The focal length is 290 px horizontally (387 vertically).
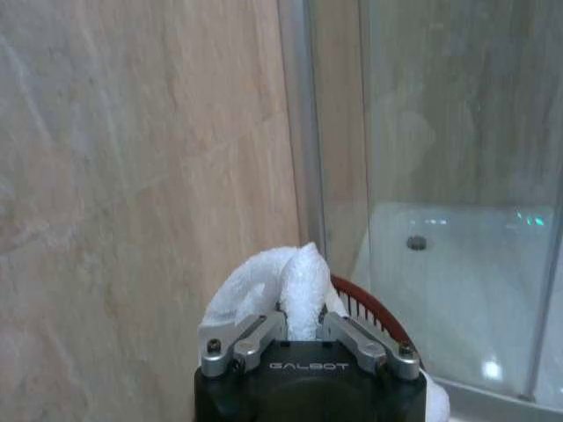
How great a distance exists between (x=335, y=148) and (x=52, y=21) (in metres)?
0.374

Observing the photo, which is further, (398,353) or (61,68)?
(61,68)

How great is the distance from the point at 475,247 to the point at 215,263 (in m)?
0.386

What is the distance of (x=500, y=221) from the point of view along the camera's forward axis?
0.413 meters

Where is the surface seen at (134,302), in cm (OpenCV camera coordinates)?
(-12.8, 5.8, 23.6)

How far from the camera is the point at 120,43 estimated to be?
0.214 metres

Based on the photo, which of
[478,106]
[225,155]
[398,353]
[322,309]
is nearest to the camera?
[398,353]

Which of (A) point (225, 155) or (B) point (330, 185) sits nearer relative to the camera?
(A) point (225, 155)

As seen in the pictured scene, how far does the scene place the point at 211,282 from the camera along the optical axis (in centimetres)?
32.4

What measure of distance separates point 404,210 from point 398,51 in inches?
7.13

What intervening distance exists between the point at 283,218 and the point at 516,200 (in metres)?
0.337

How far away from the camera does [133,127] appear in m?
0.227

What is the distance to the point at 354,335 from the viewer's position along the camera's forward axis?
0.426ft

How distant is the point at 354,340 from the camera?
126mm

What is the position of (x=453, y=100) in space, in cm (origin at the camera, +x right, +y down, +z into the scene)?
(23.1, -11.5, 39.9)

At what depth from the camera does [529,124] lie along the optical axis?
0.373m

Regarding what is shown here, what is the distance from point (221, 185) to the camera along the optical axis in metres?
0.331

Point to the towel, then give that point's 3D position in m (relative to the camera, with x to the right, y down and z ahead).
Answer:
(290, 281), at (0.002, 0.029, 0.156)
